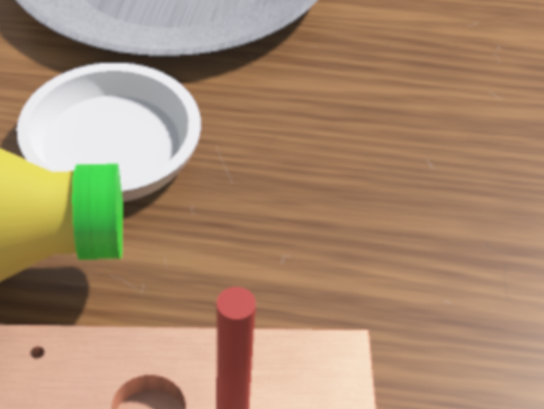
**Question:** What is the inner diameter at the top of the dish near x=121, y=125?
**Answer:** About 2 in.

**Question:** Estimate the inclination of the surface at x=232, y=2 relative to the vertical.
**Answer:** About 89°.

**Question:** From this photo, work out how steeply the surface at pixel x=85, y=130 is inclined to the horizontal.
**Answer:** About 0°.

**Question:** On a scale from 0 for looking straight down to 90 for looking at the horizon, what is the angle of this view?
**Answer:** About 41°.

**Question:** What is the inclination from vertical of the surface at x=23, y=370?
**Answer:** About 90°.

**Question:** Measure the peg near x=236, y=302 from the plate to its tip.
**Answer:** About 3 in.

